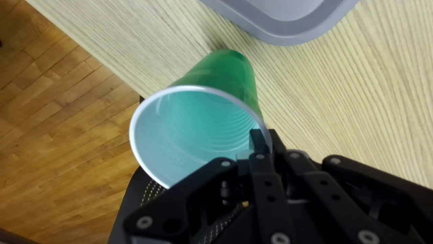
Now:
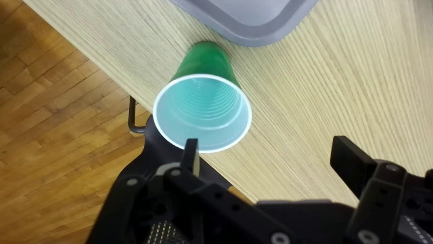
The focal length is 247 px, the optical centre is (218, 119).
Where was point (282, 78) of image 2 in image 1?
[316, 78]
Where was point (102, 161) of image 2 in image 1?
[113, 153]
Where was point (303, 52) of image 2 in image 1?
[342, 49]
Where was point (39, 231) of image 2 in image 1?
[55, 220]
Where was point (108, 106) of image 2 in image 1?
[117, 99]
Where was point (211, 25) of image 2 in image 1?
[239, 22]
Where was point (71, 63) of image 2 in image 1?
[78, 56]
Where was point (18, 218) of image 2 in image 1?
[34, 208]
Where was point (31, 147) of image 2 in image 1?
[43, 140]
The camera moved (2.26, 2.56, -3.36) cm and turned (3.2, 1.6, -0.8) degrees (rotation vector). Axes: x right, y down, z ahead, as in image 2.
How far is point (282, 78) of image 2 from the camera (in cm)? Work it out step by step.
In image 1: (316, 78)
Lens distortion: small
With the camera's turn undone = (316, 78) rotated by (-3.2, -1.6, 0.8) degrees = (308, 94)
Parallax in x = 308 − 282 = 26 px
Pixels from centre = 308 − 218 = 90 px
Depth = (focal length × move right − pixels from centre × move ahead) ÷ parallax = (247 × 2.26 − 90 × (-3.36)) ÷ 26 = (558.22 − (-302.4)) ÷ 26 = 860.62 ÷ 26 = 33.1 cm
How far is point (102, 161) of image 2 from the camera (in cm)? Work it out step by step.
In image 1: (113, 153)
Lens distortion: small
With the camera's turn undone = (113, 153) rotated by (-3.2, -1.6, 0.8) degrees = (103, 166)
Parallax in y = 166 − 161 = 5 px, too small to triangulate
Depth by eye ≈ 152.5 cm
